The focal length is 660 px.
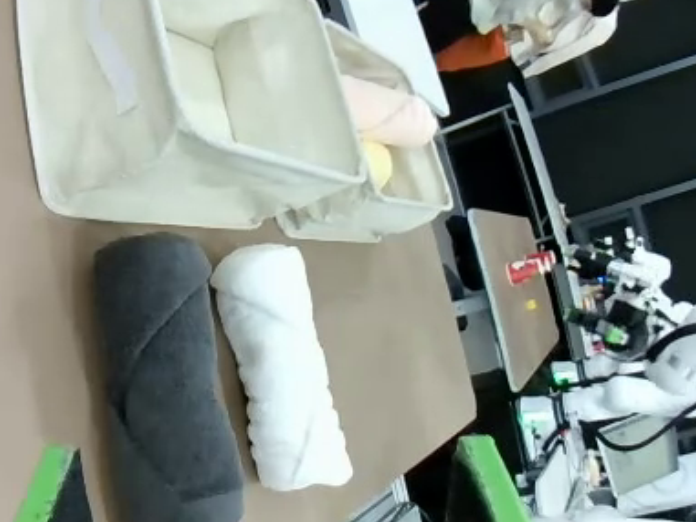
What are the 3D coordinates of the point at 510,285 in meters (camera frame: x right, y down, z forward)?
(0.574, 0.084, 2.293)

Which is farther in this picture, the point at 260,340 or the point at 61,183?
the point at 260,340

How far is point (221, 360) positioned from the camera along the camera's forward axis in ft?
1.826

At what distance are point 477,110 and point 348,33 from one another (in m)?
3.674

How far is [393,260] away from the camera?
3.282 ft

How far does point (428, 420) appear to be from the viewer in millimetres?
955

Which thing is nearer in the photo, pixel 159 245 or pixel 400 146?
pixel 159 245

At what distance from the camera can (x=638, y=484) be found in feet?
8.964

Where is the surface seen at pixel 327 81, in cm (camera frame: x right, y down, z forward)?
(-1.7, -17.9, 64.7)

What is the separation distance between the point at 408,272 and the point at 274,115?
449mm

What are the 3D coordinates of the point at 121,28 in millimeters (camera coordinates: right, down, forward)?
(-147, -157, 405)

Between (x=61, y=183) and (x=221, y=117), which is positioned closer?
(x=61, y=183)

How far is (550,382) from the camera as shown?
2.237m

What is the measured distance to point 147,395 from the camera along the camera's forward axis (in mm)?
400

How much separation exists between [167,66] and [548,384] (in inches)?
82.53

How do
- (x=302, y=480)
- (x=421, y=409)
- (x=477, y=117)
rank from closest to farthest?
1. (x=302, y=480)
2. (x=421, y=409)
3. (x=477, y=117)

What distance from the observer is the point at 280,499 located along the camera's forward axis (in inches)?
22.67

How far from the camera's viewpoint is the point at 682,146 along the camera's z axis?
354.8 centimetres

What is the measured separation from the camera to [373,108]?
32.66 inches

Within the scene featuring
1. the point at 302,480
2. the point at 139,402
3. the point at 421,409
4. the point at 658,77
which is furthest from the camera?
the point at 658,77

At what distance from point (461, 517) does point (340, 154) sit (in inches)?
20.79

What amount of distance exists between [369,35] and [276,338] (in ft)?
3.002

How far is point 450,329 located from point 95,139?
0.847m
